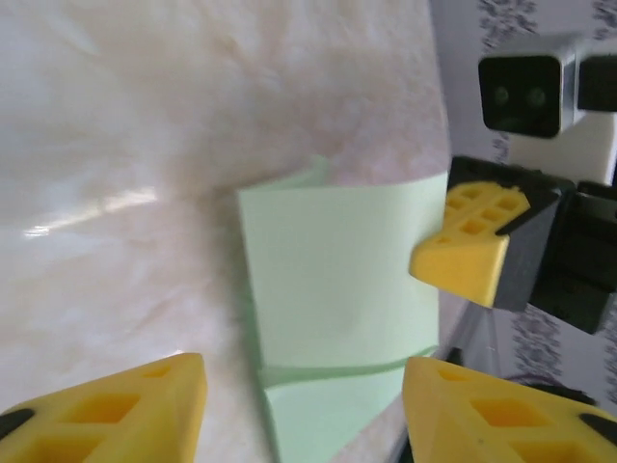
Prompt: 35cm: is pixel column 97, row 19 farther than that from the camera? Reply YES or NO.
Response: NO.

Prompt: What is the depth value of pixel column 167, row 220?
Response: 17.9cm.

Prompt: Camera distance of pixel column 396, row 311?
Response: 16.6cm.

